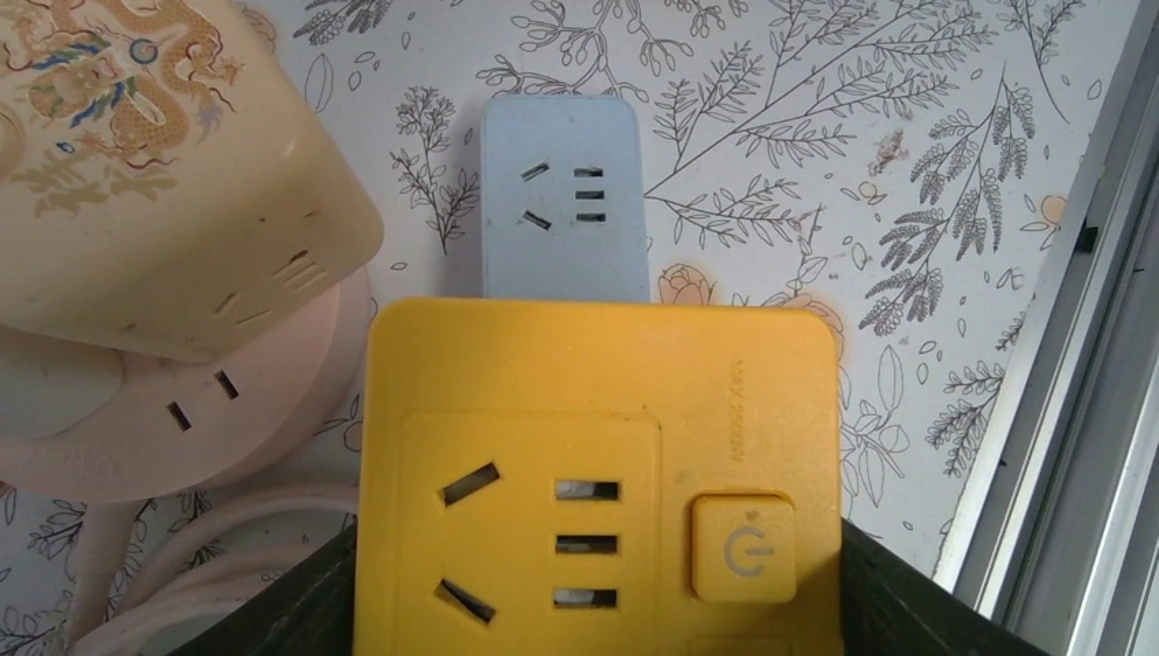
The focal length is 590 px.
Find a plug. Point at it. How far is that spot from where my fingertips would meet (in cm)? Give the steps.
Where the fingertips would meet: at (593, 540), depth ≈ 9.5 cm
Plug: at (565, 252), depth ≈ 15.6 cm
Ahead = object depth - fingertip depth = 15.6 - 9.5 = 6.1 cm
Right of the fingertips ≈ -0.6 cm
Down from the fingertips ≈ -5.4 cm
Straight-line distance = sqrt(ahead^2 + right^2 + down^2) = sqrt(6.1^2 + (-0.6)^2 + (-5.4)^2) = 8.2 cm
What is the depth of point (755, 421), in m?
0.075
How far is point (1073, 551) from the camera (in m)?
0.183
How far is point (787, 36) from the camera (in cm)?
20.3
